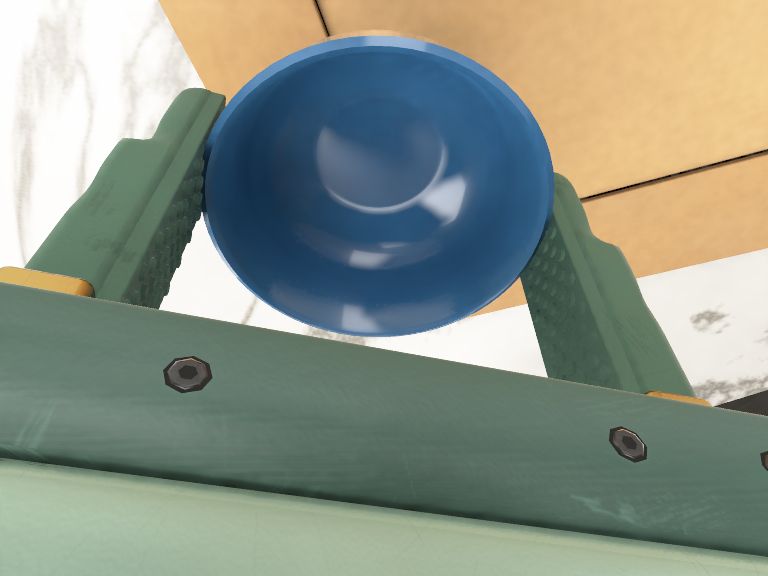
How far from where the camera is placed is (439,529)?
0.053 metres

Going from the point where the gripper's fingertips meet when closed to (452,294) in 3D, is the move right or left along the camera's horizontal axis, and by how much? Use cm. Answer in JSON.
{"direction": "right", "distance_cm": 2.0}

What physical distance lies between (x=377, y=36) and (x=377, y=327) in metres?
0.077

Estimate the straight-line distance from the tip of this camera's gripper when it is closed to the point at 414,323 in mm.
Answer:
43

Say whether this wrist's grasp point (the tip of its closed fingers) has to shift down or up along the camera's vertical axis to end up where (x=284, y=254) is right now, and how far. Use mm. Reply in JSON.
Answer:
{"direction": "down", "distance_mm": 22}

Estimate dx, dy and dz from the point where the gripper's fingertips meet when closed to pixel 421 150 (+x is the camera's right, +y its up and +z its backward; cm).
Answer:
(1.1, 0.5, -0.4)

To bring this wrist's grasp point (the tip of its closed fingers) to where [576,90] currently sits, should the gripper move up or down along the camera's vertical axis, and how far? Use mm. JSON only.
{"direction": "up", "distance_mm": 41}

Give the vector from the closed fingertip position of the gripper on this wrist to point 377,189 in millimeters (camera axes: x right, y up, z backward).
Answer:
(0, -4, -12)

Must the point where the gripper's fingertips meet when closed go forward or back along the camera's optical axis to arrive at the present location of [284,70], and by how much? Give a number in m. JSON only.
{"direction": "back", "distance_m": 0.040}

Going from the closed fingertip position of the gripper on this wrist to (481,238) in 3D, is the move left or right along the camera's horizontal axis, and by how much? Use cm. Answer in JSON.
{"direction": "right", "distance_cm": 2.8}

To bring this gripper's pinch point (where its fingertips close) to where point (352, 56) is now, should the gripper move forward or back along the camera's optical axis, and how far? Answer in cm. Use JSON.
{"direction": "back", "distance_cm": 1.9}

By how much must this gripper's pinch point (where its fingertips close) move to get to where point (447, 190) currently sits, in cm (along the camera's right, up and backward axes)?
(1.9, -0.5, -1.0)

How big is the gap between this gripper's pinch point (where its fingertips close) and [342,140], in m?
0.012

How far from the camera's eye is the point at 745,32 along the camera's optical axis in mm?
197

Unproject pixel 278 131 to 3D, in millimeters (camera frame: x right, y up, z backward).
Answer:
(-27, 39, -145)

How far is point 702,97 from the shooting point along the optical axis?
0.212 meters

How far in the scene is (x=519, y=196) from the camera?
0.140m

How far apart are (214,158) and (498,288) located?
7.5 cm

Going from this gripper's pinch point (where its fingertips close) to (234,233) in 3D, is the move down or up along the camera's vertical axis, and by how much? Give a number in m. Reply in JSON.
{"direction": "down", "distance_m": 0.018}

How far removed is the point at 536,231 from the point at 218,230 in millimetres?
74
